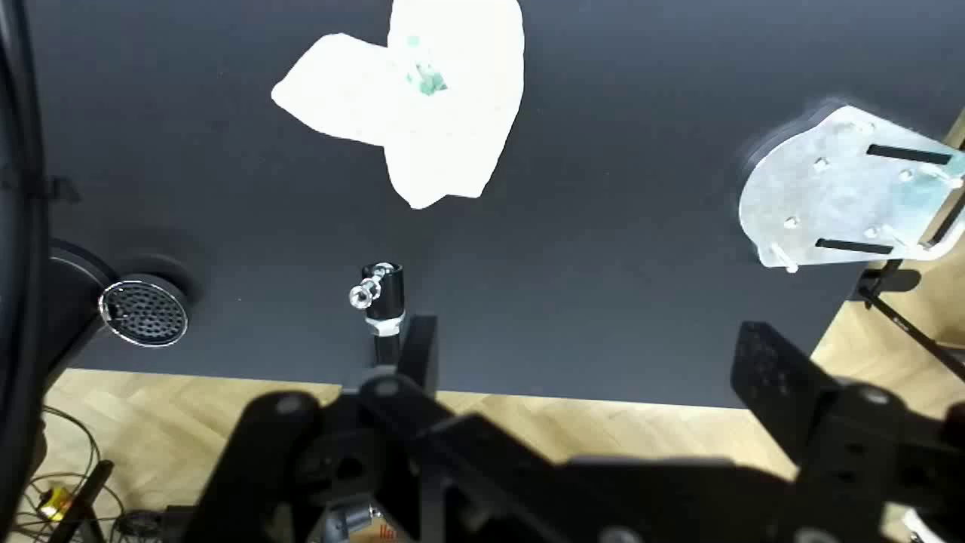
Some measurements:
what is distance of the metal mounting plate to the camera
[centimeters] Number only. 58.1
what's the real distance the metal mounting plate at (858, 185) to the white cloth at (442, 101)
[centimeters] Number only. 44.1
